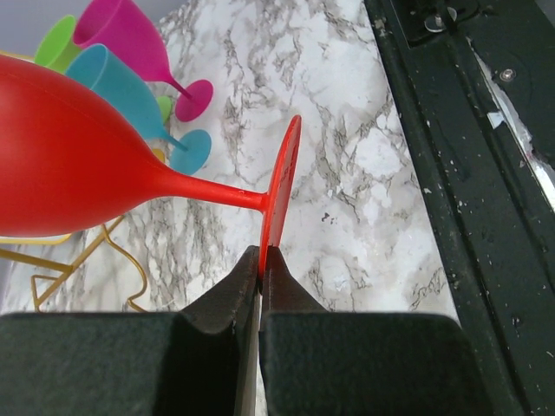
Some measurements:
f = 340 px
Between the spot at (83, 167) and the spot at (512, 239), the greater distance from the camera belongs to the spot at (512, 239).
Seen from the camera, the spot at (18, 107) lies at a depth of 11.8 cm.
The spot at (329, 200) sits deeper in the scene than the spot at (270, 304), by 26.4 cm.
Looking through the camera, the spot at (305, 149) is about 38.4 cm away.
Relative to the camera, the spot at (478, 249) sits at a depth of 26.9 cm.
